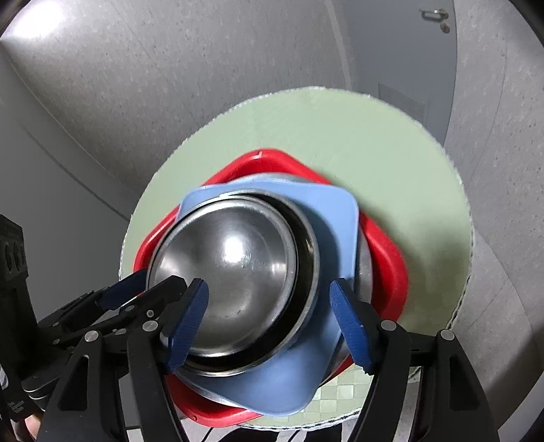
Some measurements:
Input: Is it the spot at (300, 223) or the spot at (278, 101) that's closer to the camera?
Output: The spot at (300, 223).
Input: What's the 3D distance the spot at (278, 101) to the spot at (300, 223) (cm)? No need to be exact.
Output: 39 cm.
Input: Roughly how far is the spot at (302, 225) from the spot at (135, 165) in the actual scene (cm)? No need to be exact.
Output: 158 cm.
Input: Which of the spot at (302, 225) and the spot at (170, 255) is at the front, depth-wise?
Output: The spot at (302, 225).
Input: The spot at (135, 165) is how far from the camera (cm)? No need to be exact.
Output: 130 cm.
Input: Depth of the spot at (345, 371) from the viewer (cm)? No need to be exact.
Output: 18 cm.
